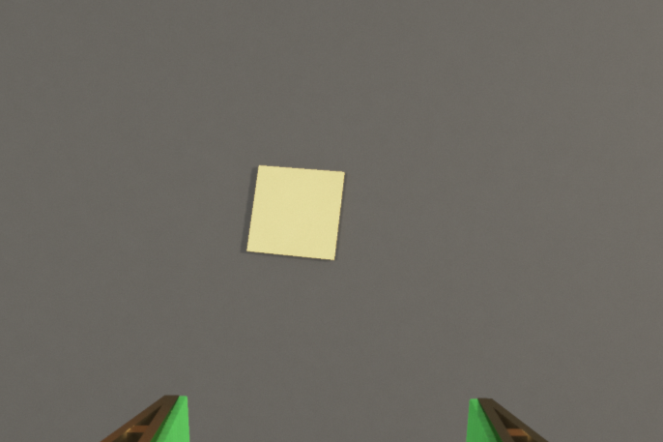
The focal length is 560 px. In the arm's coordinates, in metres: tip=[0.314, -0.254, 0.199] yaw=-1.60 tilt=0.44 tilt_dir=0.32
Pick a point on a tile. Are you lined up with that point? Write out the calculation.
Tile: at (296, 212)
Spot straight below the gripper: (393, 355)
Gap right in the image ~ -0.064 m
Gap up in the image ~ 0.092 m
Image right, in the arm's axes = (cos(yaw), sin(yaw)) = (cos(-1.60), sin(-1.60)) = (-0.029, -1.000)
Image up, in the arm's axes = (-sin(yaw), cos(yaw)) = (1.000, -0.029)
Move = gap right * image right + gap up * image up = -0.064 * (-0.029, -1.000) + 0.092 * (1.000, -0.029) = (0.094, 0.061) m
Goal = tip + move = (0.314, -0.254) + (0.094, 0.061) = (0.408, -0.193) m
Length of the move = sqrt(0.094**2 + 0.061**2) = 0.112 m
Lined up (within 0.02 m)? 0.112 >= 0.02, so no
